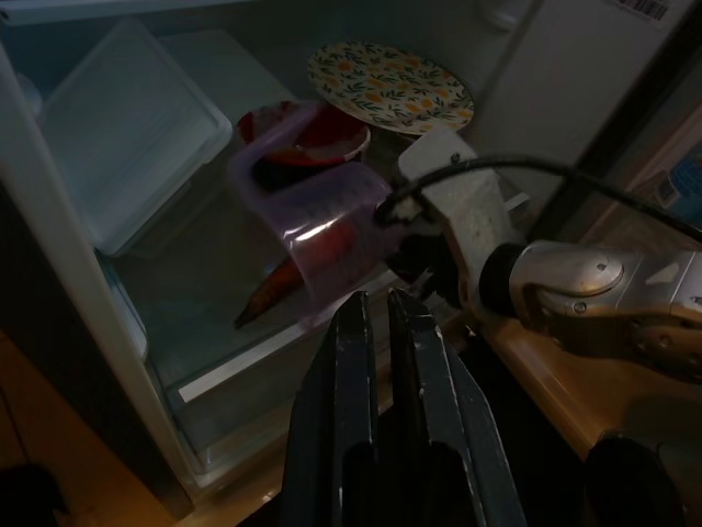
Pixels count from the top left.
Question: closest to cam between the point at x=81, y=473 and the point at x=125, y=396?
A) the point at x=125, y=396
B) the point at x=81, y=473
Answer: A

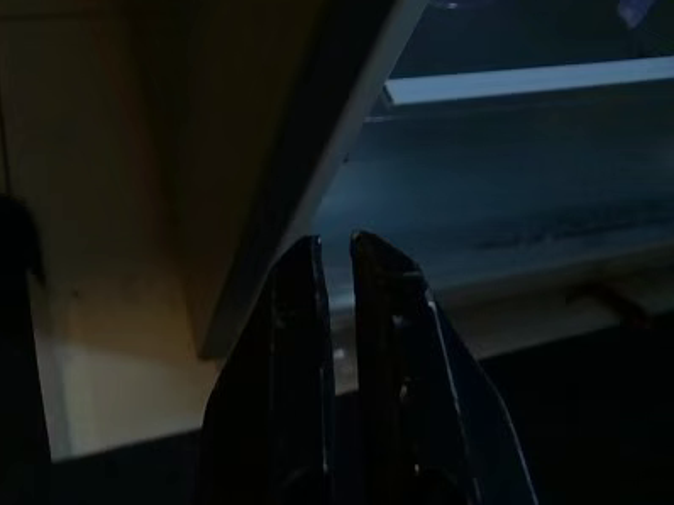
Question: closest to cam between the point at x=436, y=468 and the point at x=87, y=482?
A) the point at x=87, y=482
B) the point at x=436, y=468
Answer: B

